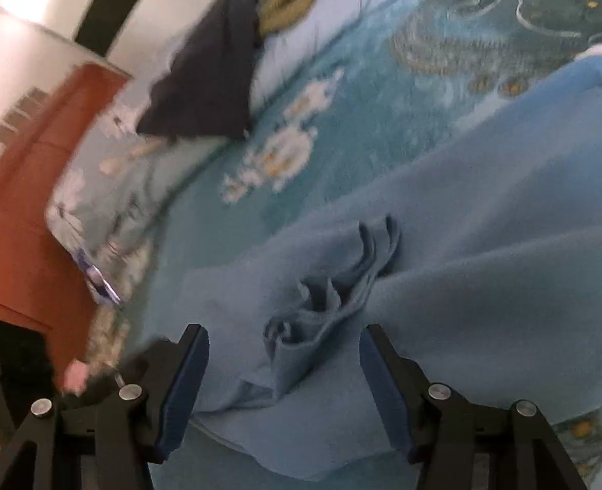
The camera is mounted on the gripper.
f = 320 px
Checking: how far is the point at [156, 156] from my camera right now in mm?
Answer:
Roughly 544 mm from the viewpoint.
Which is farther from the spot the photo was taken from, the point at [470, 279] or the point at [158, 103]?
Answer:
The point at [158, 103] is further away.
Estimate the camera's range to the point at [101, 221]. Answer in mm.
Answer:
Around 670 mm.
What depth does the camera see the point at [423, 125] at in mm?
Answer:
The camera is 196 mm from the point at [423, 125].
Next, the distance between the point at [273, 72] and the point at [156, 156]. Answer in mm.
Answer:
Somewhere around 288 mm.
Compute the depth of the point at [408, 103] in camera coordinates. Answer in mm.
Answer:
216 mm from the camera.
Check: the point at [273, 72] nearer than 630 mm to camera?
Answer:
yes
